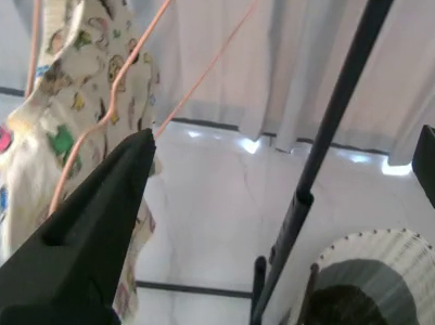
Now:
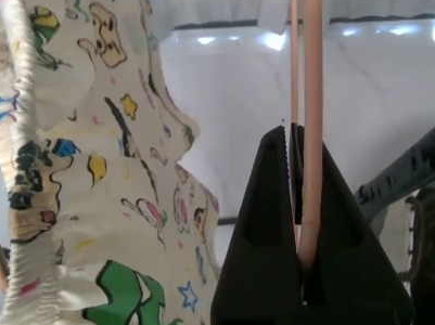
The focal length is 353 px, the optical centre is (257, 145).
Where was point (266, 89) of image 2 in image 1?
[233, 181]
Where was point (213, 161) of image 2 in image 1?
[170, 231]
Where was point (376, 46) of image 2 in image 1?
[332, 166]
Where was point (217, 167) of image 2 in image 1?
[173, 236]
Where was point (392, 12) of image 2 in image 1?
[349, 143]
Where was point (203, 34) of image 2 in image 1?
[193, 128]
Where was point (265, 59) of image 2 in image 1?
[239, 158]
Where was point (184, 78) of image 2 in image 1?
[168, 158]
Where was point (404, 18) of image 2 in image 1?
[358, 150]
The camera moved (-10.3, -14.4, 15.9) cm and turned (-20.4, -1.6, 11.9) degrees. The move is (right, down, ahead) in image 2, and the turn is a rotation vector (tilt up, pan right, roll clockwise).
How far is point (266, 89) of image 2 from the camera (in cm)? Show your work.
In image 1: (233, 181)
Lens distortion: small
Without the rotation = (233, 181) rotated by (20.4, 1.6, -11.9) degrees = (237, 58)
Disparity in y = 58 - 89 = -31 px
Pixels from centre = 58 - 145 = -87 px
Depth = (focal length * move down - pixels from centre * move ahead) / disparity = (353 * (-14.4) - (-87) * 15.9) / (-31) = (-5083.2 - (-1383.3)) / (-31) = -3699.9 / (-31) = 119.4 cm
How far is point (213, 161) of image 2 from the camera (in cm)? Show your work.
In image 1: (170, 231)
Lens distortion: small
Without the rotation = (170, 231) rotated by (20.4, 1.6, -11.9) degrees = (189, 119)
Disparity in y = 119 - 161 = -42 px
Pixels from centre = 119 - 145 = -26 px
Depth = (focal length * move down - pixels from centre * move ahead) / disparity = (353 * (-14.4) - (-26) * 15.9) / (-42) = (-5083.2 - (-413.4)) / (-42) = -4669.8 / (-42) = 111.2 cm
